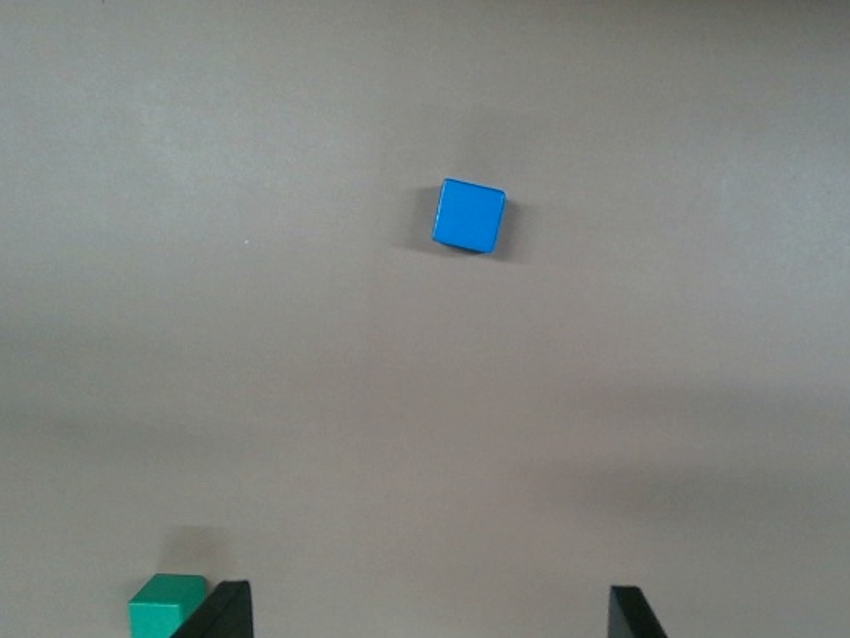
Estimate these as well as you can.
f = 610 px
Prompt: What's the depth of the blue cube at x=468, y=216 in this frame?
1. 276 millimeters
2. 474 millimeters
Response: 2. 474 millimeters

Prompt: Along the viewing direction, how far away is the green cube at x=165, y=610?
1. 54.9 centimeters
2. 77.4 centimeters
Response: 1. 54.9 centimeters

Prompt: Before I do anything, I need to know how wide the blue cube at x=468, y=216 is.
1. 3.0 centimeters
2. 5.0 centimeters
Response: 2. 5.0 centimeters

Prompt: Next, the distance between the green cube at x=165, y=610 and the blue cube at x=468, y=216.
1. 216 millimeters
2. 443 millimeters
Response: 2. 443 millimeters

